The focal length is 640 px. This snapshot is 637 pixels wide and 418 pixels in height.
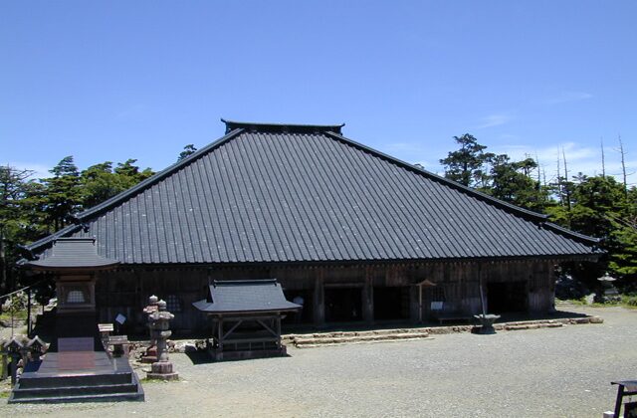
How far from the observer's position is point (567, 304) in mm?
32500

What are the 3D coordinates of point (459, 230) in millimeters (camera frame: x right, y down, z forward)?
(5563, 845, 25391)

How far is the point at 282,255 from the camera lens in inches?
867

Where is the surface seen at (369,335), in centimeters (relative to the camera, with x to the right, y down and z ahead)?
(176, 435, 2202)

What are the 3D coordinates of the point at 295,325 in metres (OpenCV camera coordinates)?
(-0.85, 4.27, 23.45)

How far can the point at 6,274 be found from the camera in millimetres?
39812

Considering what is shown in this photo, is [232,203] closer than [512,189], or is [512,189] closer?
[232,203]

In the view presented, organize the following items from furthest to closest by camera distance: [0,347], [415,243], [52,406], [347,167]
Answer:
[347,167] → [415,243] → [0,347] → [52,406]

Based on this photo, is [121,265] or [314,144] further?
[314,144]

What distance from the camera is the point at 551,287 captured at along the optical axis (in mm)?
25984

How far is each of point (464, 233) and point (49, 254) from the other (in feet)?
49.4

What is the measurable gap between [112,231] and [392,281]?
10.2 meters

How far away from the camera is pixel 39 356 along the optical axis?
16.7 metres

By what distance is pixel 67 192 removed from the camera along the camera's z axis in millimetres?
40656

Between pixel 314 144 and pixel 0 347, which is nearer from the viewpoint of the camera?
pixel 0 347

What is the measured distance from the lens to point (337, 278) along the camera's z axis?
23.5 meters

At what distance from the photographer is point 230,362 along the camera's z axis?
18125 millimetres

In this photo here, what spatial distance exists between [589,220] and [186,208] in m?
26.3

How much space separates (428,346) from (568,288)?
1908 cm

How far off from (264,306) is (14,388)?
7.26 m

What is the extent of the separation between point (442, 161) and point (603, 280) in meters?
29.3

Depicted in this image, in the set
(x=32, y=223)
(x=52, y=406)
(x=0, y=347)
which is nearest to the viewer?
(x=52, y=406)

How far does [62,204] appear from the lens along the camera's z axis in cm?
4106
